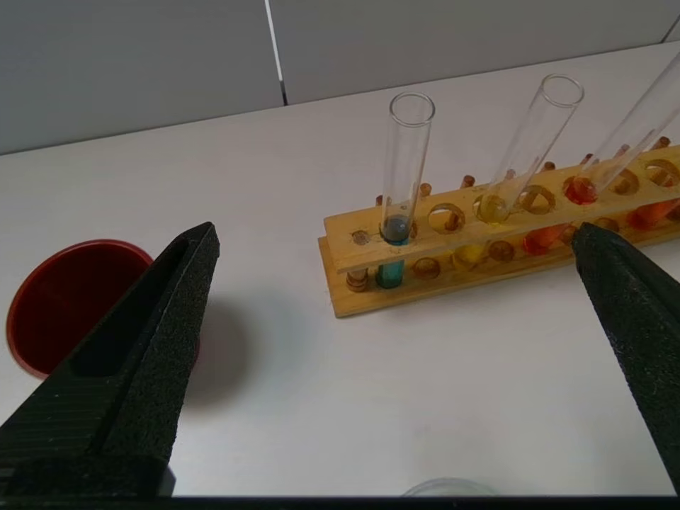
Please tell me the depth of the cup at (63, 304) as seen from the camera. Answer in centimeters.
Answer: Somewhere near 28.0 centimeters.
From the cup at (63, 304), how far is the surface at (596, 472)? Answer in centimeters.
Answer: Roughly 34.9 centimeters in a straight line.
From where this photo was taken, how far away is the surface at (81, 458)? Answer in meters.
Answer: 0.065 meters.
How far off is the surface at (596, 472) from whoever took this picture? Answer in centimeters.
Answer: The surface at (596, 472) sits about 28.5 centimeters away.
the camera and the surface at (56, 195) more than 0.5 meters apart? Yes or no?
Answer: No.
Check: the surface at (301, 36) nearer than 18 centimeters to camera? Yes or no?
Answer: No.
